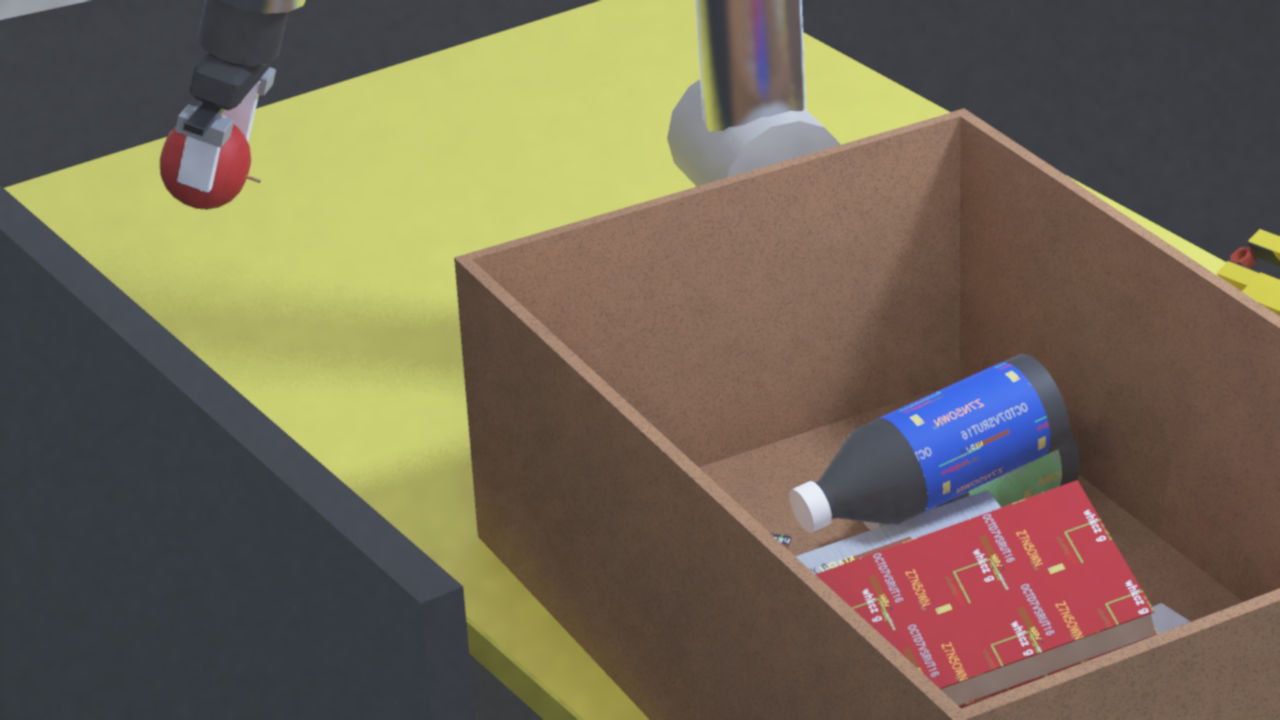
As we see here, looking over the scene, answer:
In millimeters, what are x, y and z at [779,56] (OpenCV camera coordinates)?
(97, -211, 2251)

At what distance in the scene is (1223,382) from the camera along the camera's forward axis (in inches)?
81.64

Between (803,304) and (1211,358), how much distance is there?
1.068 feet

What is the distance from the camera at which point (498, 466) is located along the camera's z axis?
216.5cm

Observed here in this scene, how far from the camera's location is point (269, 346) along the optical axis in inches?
97.79

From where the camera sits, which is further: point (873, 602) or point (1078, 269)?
point (1078, 269)

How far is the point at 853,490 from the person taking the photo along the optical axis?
6.705 ft

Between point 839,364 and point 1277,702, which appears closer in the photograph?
point 1277,702

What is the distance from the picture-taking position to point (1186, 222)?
4.431 m

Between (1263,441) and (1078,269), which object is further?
(1078,269)

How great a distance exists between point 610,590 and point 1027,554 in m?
0.268

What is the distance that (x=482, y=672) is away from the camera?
359.7 centimetres

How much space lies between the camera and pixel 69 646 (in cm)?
171.9

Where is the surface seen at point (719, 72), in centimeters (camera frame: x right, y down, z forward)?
(5.5, -20.1, 226.0)

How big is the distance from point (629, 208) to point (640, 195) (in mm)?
496

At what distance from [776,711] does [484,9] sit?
3390 mm

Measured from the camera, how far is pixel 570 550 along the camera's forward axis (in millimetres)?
2090
